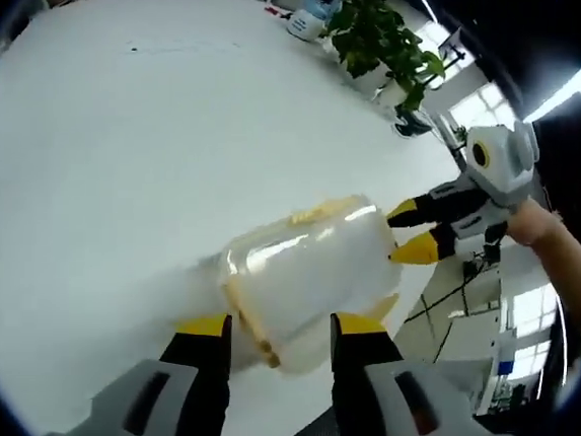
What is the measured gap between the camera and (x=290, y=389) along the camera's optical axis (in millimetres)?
169

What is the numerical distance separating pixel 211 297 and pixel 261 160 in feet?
0.546

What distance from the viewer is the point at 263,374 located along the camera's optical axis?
0.542ft

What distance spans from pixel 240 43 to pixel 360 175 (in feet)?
1.264

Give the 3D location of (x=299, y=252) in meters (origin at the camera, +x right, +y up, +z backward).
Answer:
(0.006, -0.025, -0.152)

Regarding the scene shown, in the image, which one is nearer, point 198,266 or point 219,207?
point 198,266

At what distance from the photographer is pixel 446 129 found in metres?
2.200

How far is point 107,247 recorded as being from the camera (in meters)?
0.136

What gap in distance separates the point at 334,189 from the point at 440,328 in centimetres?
237.4

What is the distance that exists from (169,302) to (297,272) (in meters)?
0.113

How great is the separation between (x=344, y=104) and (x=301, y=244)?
1.368 feet

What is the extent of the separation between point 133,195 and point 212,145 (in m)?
0.107

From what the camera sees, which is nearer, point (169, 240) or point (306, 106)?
point (169, 240)

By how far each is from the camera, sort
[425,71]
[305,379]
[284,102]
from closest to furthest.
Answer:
[305,379]
[284,102]
[425,71]

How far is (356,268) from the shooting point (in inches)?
6.89

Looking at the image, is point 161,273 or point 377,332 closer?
point 377,332

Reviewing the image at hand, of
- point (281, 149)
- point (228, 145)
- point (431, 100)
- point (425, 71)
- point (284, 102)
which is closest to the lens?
point (228, 145)

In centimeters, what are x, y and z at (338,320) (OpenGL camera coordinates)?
(2.5, -5.4, -10.2)

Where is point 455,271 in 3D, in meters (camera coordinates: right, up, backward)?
(2.218, -0.725, -2.185)

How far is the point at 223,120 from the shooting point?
9.76 inches

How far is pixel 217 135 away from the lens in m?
0.235

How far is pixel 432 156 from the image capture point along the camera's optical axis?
71.7 centimetres

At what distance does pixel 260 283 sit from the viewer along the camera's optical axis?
13.2cm
